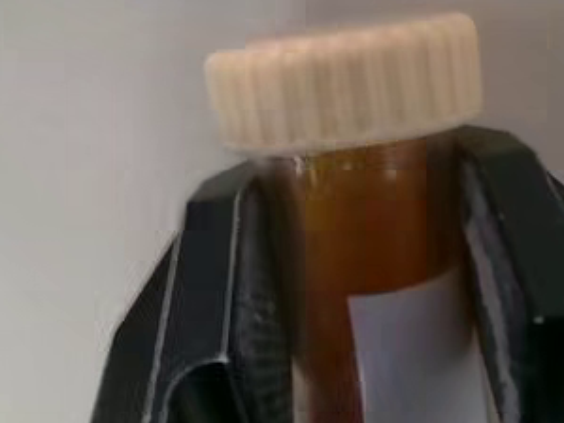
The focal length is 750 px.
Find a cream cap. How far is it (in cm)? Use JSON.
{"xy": [342, 82], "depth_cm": 8.3}
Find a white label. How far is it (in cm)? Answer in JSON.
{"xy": [417, 367], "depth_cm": 8.7}
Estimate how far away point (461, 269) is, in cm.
9.0
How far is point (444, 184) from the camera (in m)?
0.09
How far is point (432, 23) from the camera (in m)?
0.08
